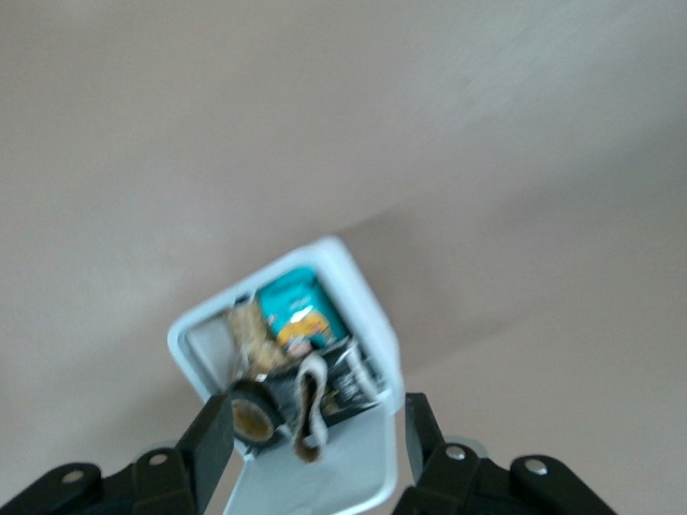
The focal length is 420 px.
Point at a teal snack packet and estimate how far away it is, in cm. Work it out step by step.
Position in the image: (304, 321)
Opposite edges: (271, 330), (328, 298)
Size in pixels = sqrt((328 - 271)^2 + (330 - 298)^2) = 65 px
Physical size: about 5.3 cm
Distance = focal length * physical size / size in pixels = 420 * 5.3 / 65 = 34.2 cm
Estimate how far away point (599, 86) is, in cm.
36.7
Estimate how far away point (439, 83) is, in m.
0.383
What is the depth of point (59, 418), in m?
0.503
